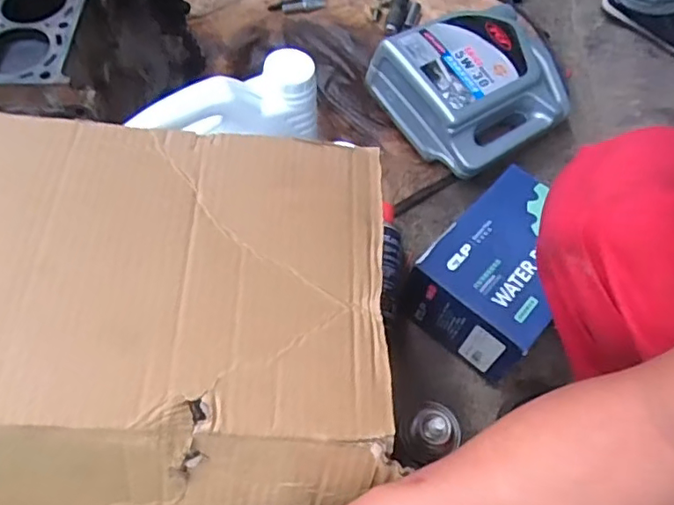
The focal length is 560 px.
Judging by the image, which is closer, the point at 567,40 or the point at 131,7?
the point at 131,7

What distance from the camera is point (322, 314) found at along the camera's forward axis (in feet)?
1.338

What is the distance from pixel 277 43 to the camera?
0.956 meters

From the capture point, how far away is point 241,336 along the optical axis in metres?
0.389

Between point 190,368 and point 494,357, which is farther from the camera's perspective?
point 494,357

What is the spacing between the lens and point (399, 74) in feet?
2.664

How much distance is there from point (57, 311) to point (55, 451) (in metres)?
0.090

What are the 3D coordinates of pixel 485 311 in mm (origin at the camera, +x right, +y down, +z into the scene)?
(164, 66, 625)

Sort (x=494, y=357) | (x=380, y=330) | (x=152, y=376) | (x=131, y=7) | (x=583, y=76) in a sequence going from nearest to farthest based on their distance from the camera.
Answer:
(x=152, y=376) → (x=380, y=330) → (x=494, y=357) → (x=131, y=7) → (x=583, y=76)

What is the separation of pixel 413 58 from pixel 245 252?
497 millimetres

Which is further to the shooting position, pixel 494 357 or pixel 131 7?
pixel 131 7

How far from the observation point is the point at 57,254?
0.392 m

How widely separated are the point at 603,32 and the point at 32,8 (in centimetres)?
91.9

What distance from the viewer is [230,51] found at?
0.946 meters

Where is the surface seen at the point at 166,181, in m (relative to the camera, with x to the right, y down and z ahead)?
(-0.133, -0.055, 0.440)

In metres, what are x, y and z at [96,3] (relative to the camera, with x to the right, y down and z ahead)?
(-0.283, -0.293, 0.663)

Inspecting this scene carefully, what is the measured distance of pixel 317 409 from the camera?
371mm

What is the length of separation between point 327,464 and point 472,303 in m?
0.311

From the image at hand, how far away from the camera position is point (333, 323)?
1.332 ft

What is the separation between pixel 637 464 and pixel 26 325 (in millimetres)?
379

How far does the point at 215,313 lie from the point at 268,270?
0.051 meters

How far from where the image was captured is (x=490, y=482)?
1.099 feet

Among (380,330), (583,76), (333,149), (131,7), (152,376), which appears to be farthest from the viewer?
(583,76)
